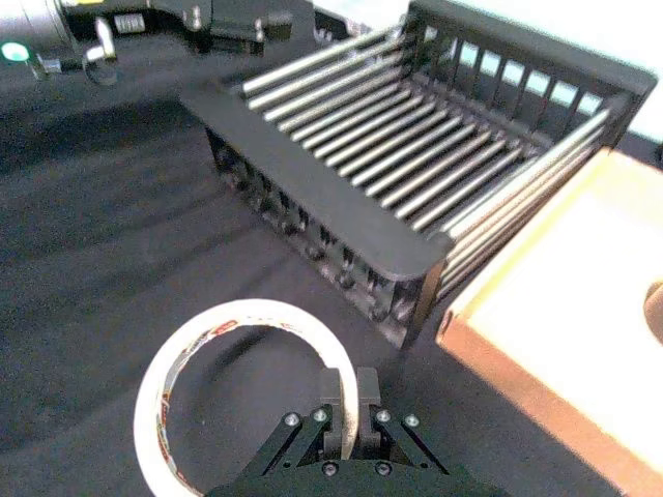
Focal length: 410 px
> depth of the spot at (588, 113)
40.7 cm.
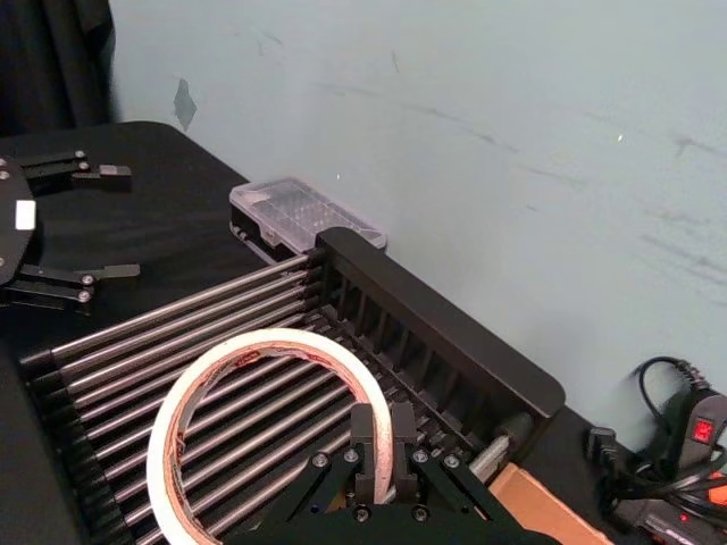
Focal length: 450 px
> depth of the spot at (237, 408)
30.9 cm.
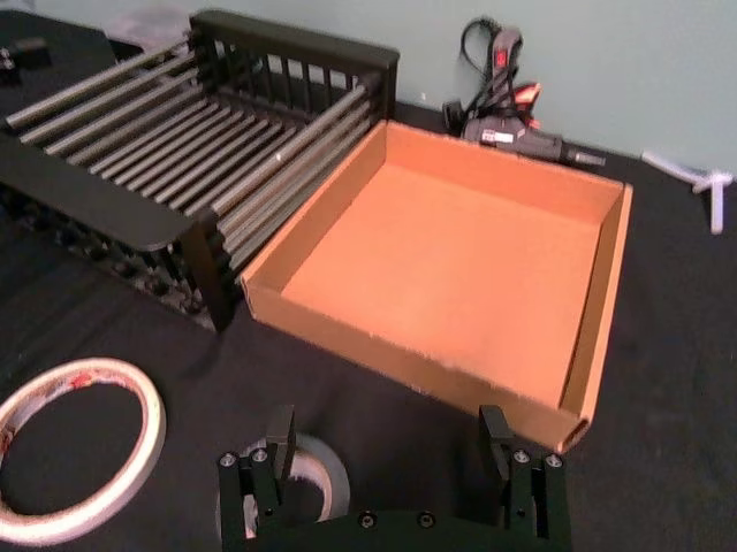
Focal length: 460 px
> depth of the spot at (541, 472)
15.1 cm.
